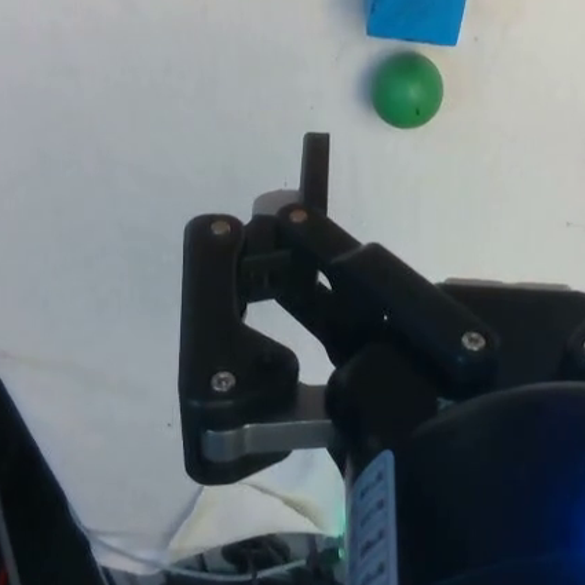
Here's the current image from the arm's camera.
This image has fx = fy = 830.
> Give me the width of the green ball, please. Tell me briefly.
It's about 41 mm across.
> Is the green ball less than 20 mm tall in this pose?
No
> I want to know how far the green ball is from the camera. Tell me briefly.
Roughly 481 mm from the viewpoint.
